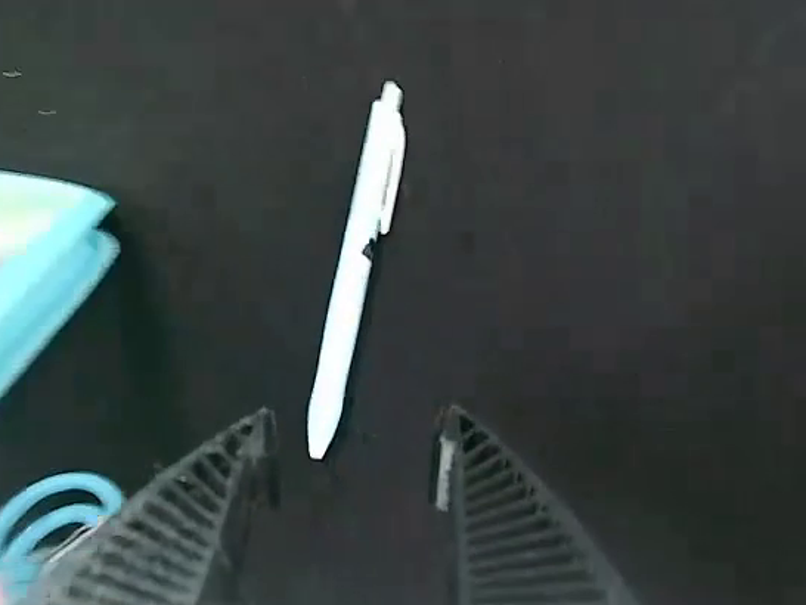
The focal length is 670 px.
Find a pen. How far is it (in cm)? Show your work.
Position in the image: (356, 269)
Endpoints: (318, 459), (397, 86)
Span in pixels = √((397 - 318)² + (459 - 86)²) = 381 px
Actual span ≈ 15.0 cm
Depth = focal length · actual span / span in pixels = 670 · 15.0 / 381 = 26.4 cm
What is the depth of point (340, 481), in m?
0.234
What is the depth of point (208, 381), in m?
0.243
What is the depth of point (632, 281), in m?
0.248
